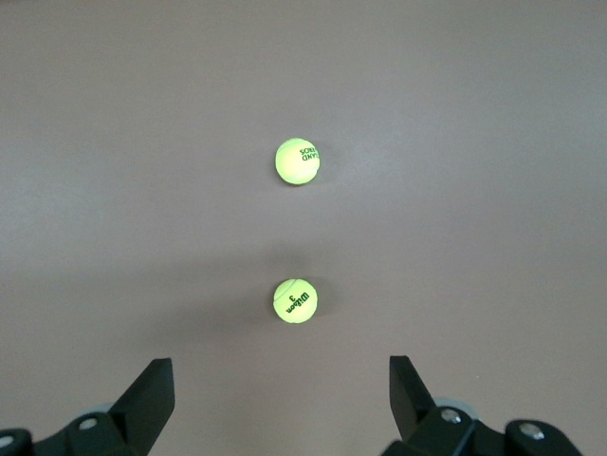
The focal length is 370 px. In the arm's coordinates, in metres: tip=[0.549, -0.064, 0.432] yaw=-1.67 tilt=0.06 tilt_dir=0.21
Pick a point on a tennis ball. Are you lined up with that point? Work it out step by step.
Tennis ball: pixel (298, 161)
Spot straight below the gripper: (301, 249)
Gap right in the image ≈ -0.001 m
Gap up in the image ≈ 0.136 m
Image right, in the arm's axes = (cos(yaw), sin(yaw)) = (cos(-1.67), sin(-1.67)) = (-0.099, -0.995)
Image up, in the arm's axes = (-sin(yaw), cos(yaw)) = (0.995, -0.099)
Move = gap right · image right + gap up · image up = -0.001 · (-0.099, -0.995) + 0.136 · (0.995, -0.099) = (0.135, -0.012) m
Target = tip + move = (0.549, -0.064) + (0.135, -0.012) = (0.684, -0.076) m
Length of the move = √(0.135² + (-0.012)²) = 0.136 m
Lined up (within 0.02 m)? 0.136 ≥ 0.02, so no
